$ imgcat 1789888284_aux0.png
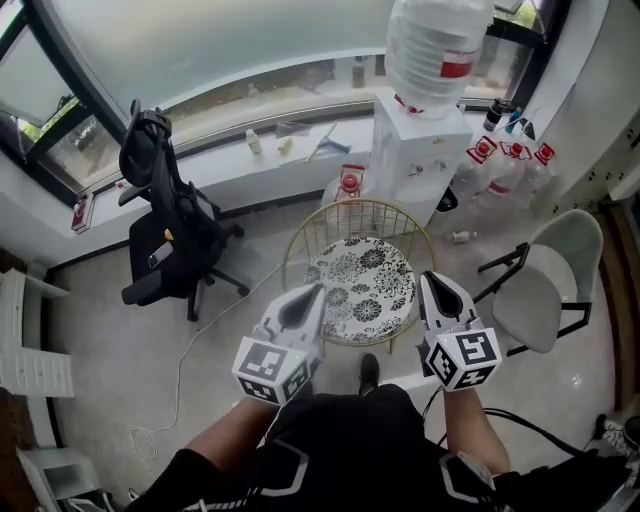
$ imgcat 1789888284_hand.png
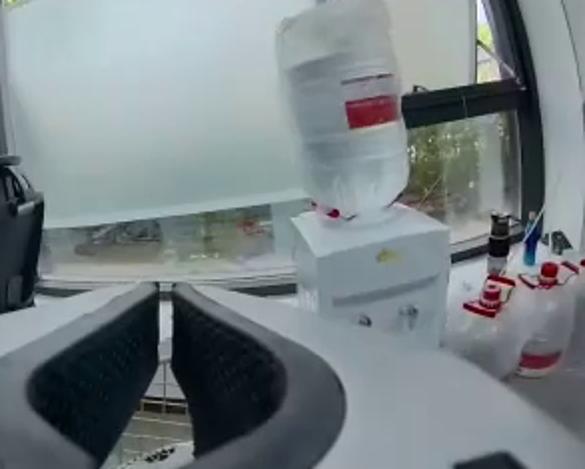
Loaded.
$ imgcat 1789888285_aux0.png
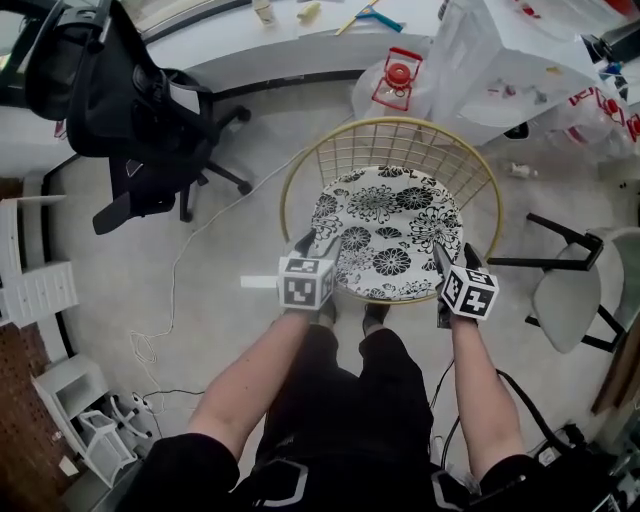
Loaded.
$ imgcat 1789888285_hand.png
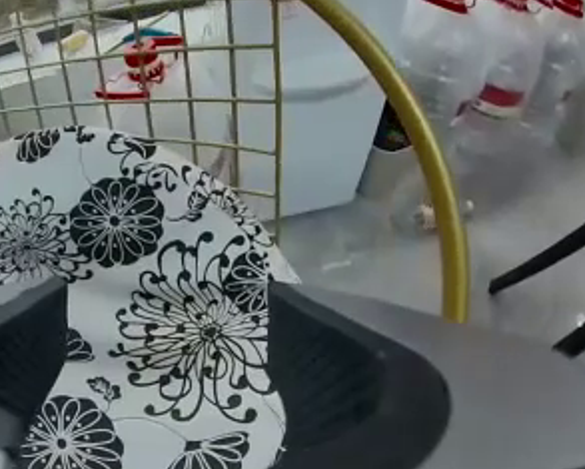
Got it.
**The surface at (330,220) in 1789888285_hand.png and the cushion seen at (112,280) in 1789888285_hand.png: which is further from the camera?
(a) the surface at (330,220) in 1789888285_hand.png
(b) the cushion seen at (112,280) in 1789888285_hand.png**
(a)

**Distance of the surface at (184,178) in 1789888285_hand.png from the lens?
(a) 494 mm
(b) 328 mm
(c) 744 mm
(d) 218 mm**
(d)

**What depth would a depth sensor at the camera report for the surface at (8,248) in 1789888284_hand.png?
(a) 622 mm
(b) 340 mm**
(a)

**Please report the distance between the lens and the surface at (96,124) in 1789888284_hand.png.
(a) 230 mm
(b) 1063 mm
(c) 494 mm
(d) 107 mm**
(b)

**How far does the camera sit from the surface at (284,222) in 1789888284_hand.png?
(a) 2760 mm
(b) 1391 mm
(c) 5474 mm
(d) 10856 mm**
(b)

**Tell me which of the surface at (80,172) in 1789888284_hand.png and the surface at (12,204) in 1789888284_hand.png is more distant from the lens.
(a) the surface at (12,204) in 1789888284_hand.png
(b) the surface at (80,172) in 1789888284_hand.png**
(b)

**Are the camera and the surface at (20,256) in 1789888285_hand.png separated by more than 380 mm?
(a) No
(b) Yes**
(a)

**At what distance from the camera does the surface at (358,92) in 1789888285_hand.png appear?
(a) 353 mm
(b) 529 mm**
(b)

